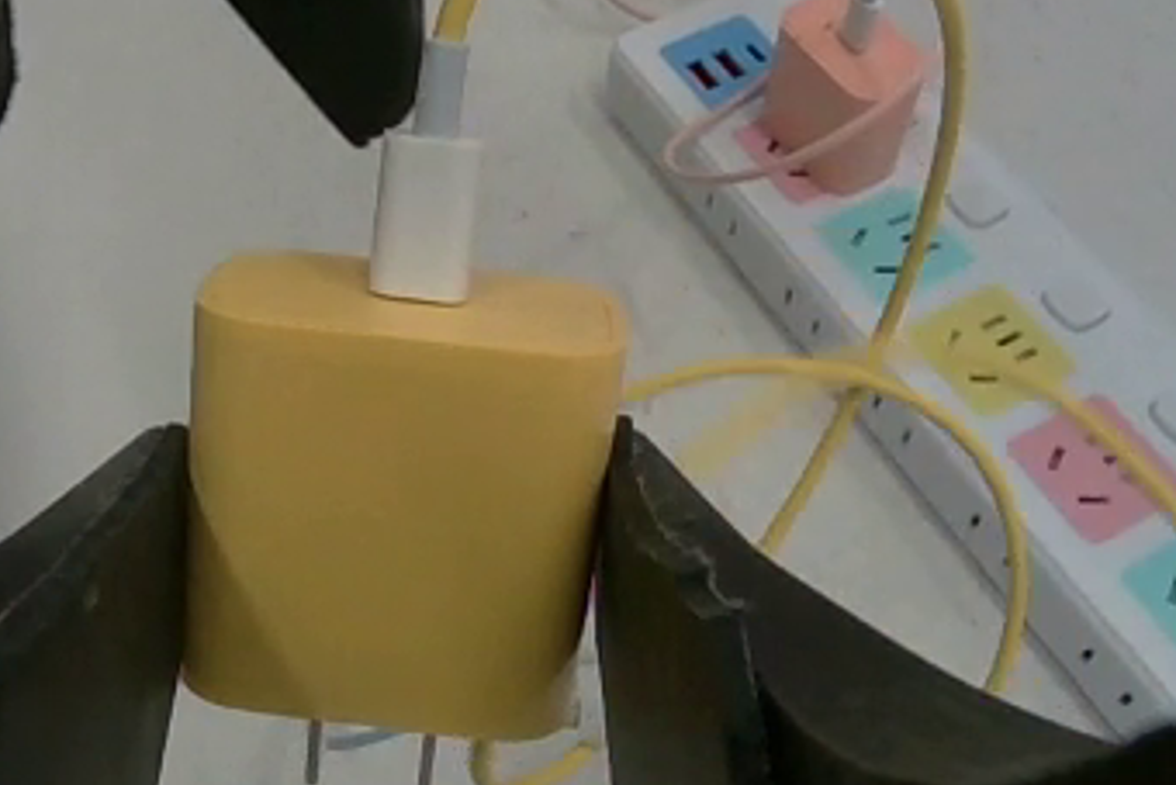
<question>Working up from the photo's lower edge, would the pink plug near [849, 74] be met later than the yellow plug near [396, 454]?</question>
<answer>yes</answer>
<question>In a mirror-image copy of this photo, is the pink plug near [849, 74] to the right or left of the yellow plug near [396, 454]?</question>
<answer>left</answer>
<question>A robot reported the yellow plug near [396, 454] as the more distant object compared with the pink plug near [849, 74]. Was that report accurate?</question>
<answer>no</answer>
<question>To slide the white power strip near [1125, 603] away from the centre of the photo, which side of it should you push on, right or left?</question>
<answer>left</answer>
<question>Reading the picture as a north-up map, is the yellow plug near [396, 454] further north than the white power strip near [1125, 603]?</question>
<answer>yes</answer>
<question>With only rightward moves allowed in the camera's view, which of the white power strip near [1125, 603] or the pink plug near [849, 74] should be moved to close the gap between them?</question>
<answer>the pink plug</answer>
